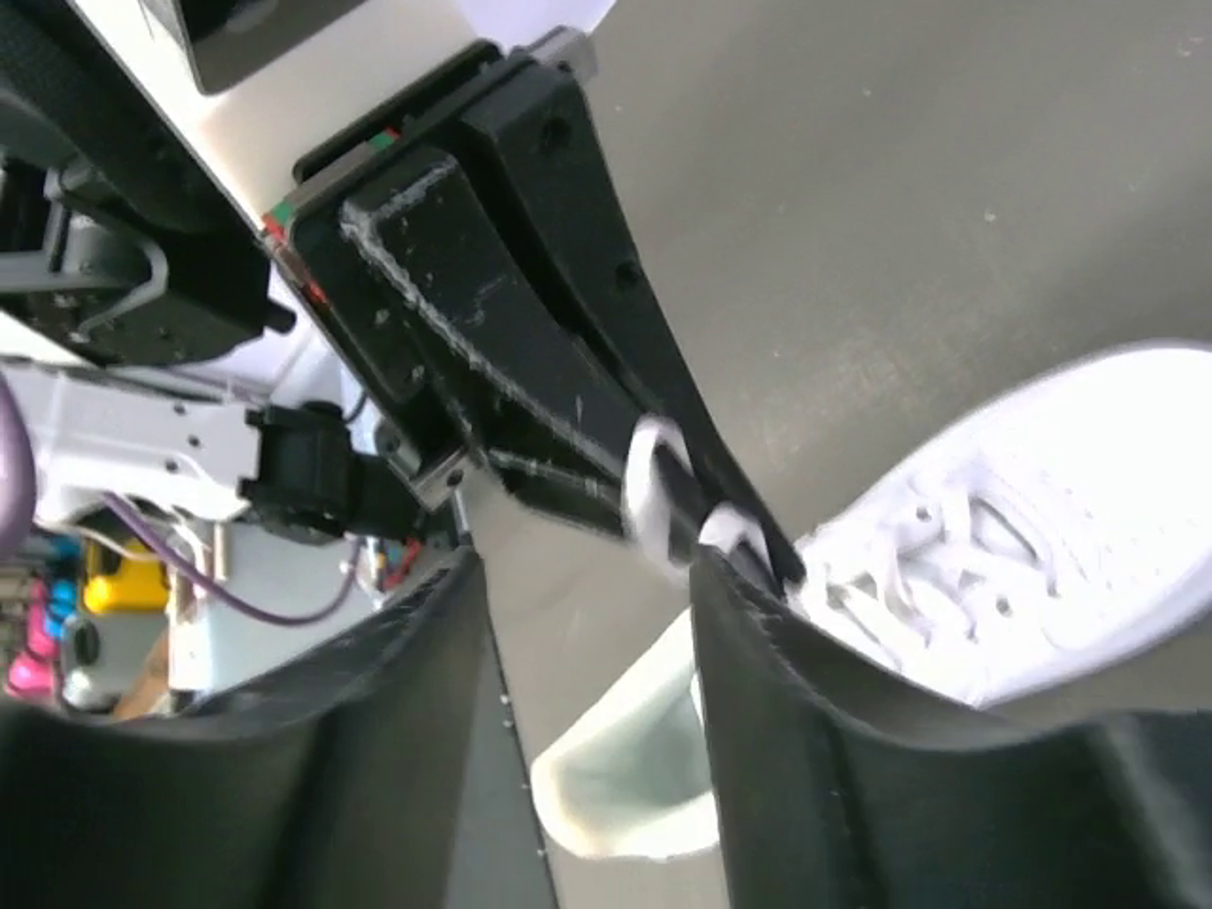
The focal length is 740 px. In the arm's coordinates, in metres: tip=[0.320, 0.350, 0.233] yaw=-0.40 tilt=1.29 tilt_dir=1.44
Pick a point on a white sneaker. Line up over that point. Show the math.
White sneaker: pixel (1033, 550)
Spot straight below the gripper: (852, 611)
Offset right in the picture ≈ 0.050 m
Offset up in the picture ≈ 0.017 m
Picture right, in the arm's axes = (cos(yaw), sin(yaw)) = (cos(-0.40), sin(-0.40)) = (0.921, -0.389)
Picture up, in the arm's axes = (-sin(yaw), cos(yaw)) = (0.389, 0.921)
Move = offset right × picture right + offset up × picture up = 0.050 × (0.921, -0.389) + 0.017 × (0.389, 0.921) = (0.053, -0.004) m
Target = tip + move = (0.320, 0.350) + (0.053, -0.004) = (0.373, 0.346) m
Length of the move = √(0.053² + (-0.004)²) = 0.053 m
Lined up already (within 0.02 m)? 0.053 ≥ 0.02, so no
